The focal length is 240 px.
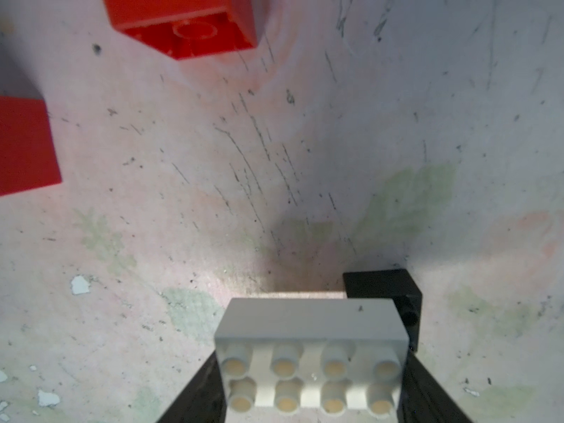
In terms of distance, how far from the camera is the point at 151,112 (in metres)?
0.105

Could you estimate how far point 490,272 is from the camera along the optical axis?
0.106 meters

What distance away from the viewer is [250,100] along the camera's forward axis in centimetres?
9.9

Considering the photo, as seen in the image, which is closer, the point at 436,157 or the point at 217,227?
the point at 436,157

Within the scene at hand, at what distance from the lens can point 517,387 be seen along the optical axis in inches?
4.90

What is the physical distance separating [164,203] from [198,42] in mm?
64

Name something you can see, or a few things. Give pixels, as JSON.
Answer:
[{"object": "black brick", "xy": [385, 293]}]

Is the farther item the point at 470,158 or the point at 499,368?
the point at 499,368

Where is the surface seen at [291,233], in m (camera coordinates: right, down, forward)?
(0.005, 0.010, 0.113)

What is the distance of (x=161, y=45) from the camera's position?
3.25 inches

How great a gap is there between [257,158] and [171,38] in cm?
4.6

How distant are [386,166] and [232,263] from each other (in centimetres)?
8.4

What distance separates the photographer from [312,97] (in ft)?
0.313

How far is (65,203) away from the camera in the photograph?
0.123m

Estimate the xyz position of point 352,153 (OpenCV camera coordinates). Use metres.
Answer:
(0.030, -0.023, 0.099)

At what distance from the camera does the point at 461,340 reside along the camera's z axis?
0.119 m

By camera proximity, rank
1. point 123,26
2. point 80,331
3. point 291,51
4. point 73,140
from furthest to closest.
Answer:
point 80,331, point 73,140, point 291,51, point 123,26

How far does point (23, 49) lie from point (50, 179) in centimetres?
4.7
